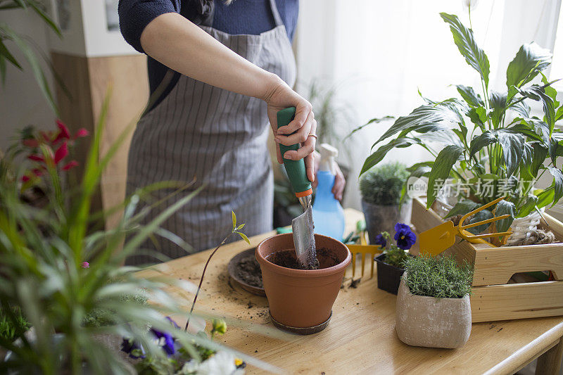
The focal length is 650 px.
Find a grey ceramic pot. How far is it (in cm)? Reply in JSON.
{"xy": [431, 319], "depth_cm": 101.2}
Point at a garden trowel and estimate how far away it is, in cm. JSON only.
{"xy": [304, 198], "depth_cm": 110.4}
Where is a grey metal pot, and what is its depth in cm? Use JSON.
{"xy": [385, 217], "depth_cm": 137.1}
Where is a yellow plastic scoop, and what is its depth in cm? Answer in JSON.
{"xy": [451, 231], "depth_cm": 109.9}
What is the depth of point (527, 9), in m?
1.511
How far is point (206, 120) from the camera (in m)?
1.420
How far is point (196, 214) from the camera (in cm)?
150.8
